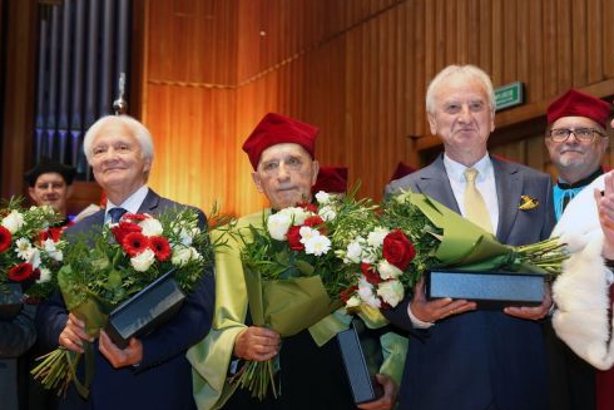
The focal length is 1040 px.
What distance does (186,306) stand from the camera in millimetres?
3210

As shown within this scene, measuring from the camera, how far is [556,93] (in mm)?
5929

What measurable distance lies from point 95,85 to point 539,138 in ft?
16.9

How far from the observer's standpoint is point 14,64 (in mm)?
9668

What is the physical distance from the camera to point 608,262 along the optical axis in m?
2.84

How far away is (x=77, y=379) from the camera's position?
3.17 metres

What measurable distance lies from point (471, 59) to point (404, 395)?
403 centimetres

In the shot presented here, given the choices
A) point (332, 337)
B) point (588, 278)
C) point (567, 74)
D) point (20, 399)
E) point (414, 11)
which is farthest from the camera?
point (414, 11)

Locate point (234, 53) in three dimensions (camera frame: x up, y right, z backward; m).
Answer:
(1.47, -0.70, -10.12)

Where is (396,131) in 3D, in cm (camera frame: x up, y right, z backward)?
(54, 65, -759)

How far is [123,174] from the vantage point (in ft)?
11.4

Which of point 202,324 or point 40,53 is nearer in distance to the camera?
point 202,324

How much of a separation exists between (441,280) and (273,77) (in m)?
7.03

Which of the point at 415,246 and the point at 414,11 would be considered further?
the point at 414,11

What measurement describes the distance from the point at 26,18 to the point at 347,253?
7581 millimetres

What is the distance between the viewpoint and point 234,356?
333 cm

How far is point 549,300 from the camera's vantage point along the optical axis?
2914 mm

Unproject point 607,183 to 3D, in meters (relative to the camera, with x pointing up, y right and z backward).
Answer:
(0.05, 0.76, -2.66)

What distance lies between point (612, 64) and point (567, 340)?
9.84 feet

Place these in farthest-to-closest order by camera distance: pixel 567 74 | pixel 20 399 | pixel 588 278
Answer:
pixel 567 74 > pixel 20 399 > pixel 588 278

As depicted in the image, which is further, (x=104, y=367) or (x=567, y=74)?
(x=567, y=74)

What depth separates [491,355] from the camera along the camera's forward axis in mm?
2948

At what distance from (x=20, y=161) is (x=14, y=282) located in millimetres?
6469
